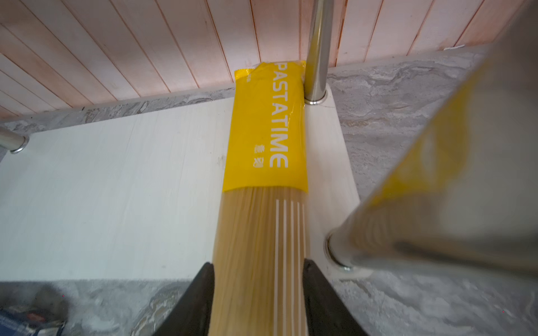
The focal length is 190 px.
The distance separating the yellow PASTATIME bag near (266,160) from the fingertips is 0.09 m.
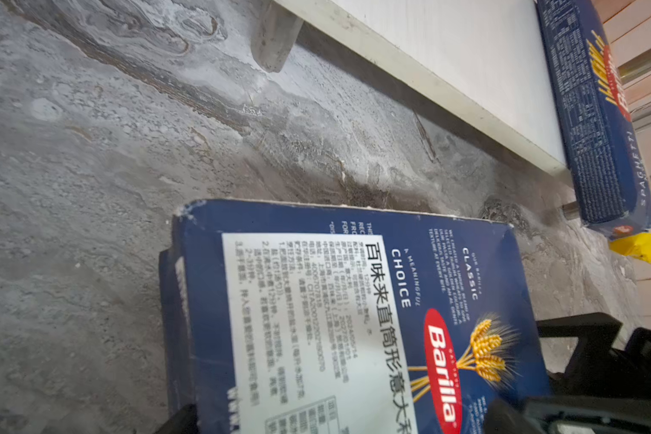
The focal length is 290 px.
The distance separating the Barilla box near (611,183) from the fingertips is 0.29 m.
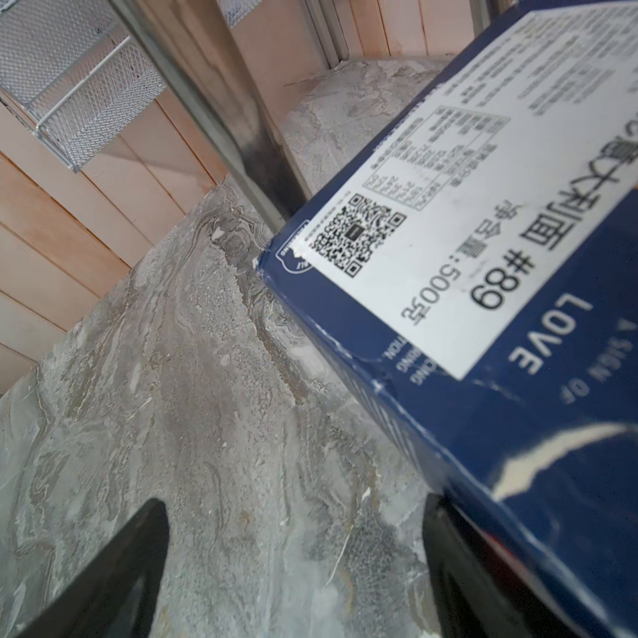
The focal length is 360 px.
The distance separating the blue Barilla spaghetti pack near (551,275) from the fingertips is 0.08 m.
